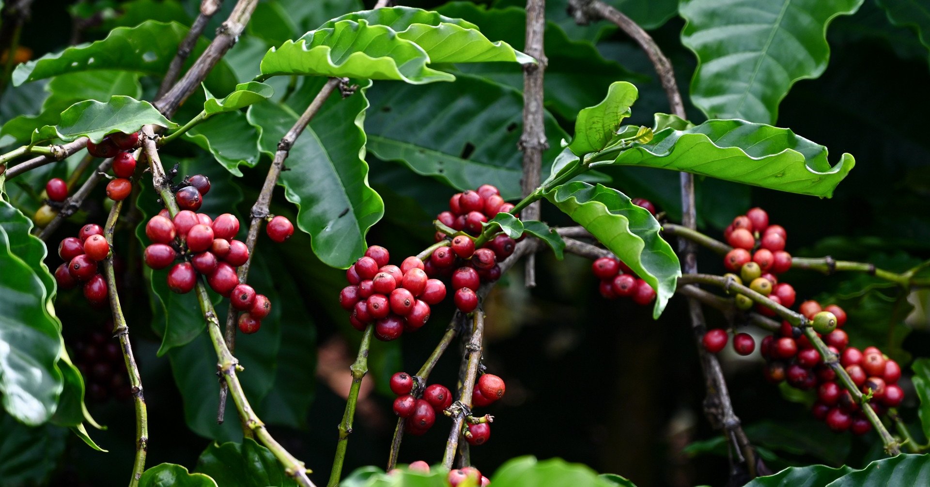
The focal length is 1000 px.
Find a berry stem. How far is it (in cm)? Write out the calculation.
Position in the image: (465, 388)
Endpoints: (446, 468), (480, 308)
Span in pixels = √((480 − 446)² + (468 − 308)²) = 164 px
Real span ≈ 8.1 cm
Distance = focal length × real span ÷ span in pixels = 1000 × 8.1 ÷ 164 = 49.4 cm
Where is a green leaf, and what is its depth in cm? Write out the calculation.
Position in the image: (742, 155)
Endpoints: (592, 165), (850, 168)
Span in pixels = √((850 − 592)² + (168 − 165)²) = 258 px
Real span ≈ 13.3 cm
Distance = focal length × real span ÷ span in pixels = 1000 × 13.3 ÷ 258 = 51.6 cm
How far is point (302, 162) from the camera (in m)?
0.607
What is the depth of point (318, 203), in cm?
57.9
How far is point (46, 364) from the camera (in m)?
0.429
